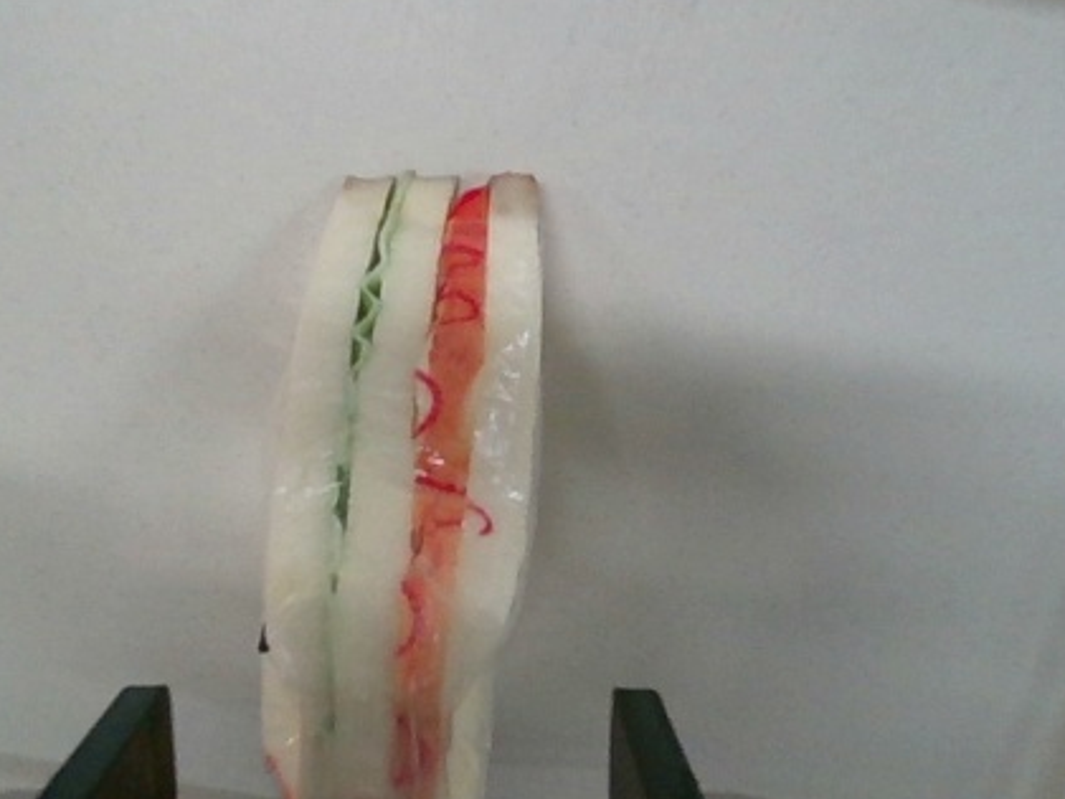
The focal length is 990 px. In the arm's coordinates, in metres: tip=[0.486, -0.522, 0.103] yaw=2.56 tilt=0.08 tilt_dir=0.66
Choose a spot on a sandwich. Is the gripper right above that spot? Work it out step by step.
Sandwich: at (404, 546)
Spot straight below the gripper: (398, 716)
Offset right in the picture: about 0.000 m
Offset up in the picture: about 0.025 m
Picture right, in the arm's axes = (cos(yaw), sin(yaw)) = (cos(2.56), sin(2.56)) = (-0.836, 0.549)
Picture up, in the arm's axes = (-sin(yaw), cos(yaw)) = (-0.549, -0.836)
Move = offset right * picture right + offset up * picture up = 0.000 * (-0.836, 0.549) + 0.025 * (-0.549, -0.836) = (-0.014, -0.021) m
Target = tip + move = (0.486, -0.522) + (-0.014, -0.021) = (0.472, -0.543) m
Length of the move = sqrt((-0.014)^2 + (-0.021)^2) = 0.025 m
Lined up (within 0.02 m)? 0.025 >= 0.02, so no
